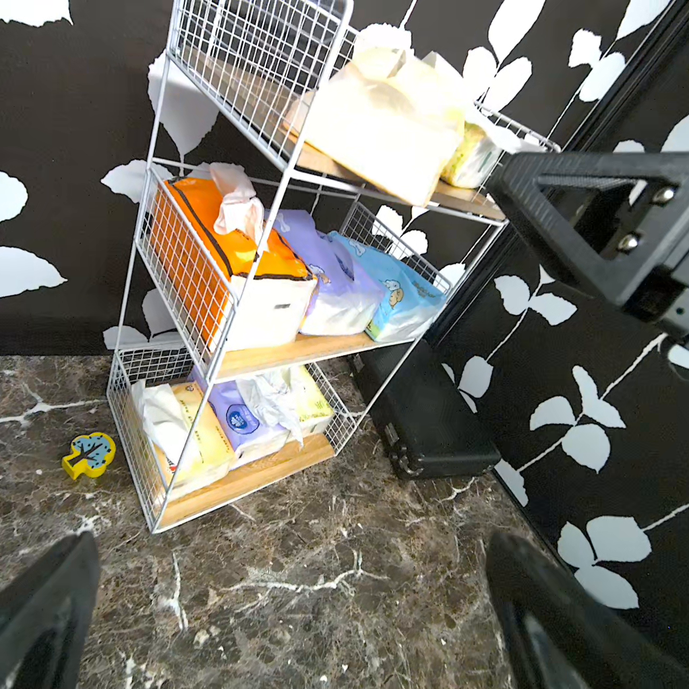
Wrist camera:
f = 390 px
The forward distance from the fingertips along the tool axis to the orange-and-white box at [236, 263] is 22.5 centimetres.
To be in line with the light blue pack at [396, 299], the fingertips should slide 10.7 centimetres right.
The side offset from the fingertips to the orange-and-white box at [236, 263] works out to 4.8 centimetres left.
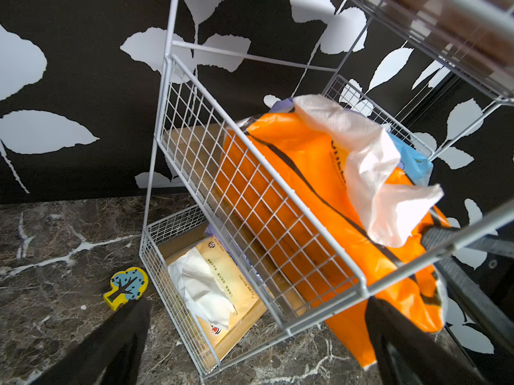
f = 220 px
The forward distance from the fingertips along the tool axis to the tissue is 5.0 centimetres.
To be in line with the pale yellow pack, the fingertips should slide 4.0 centimetres left.
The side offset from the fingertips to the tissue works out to 6.0 centimetres right.
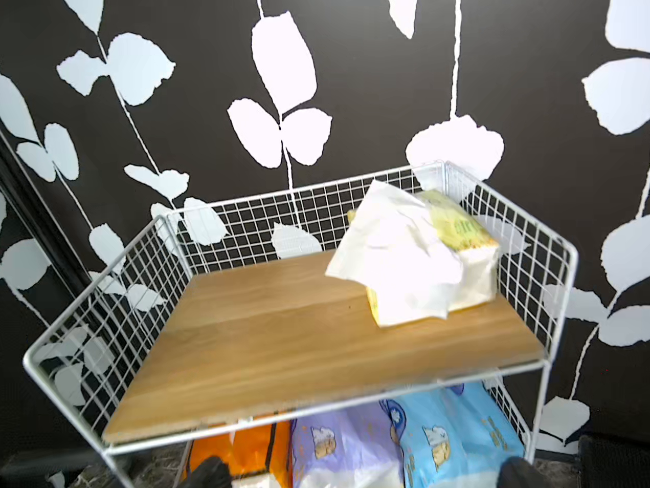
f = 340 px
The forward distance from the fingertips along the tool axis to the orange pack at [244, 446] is 14.8 centimetres.
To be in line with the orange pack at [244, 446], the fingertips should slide 10.4 centimetres left.
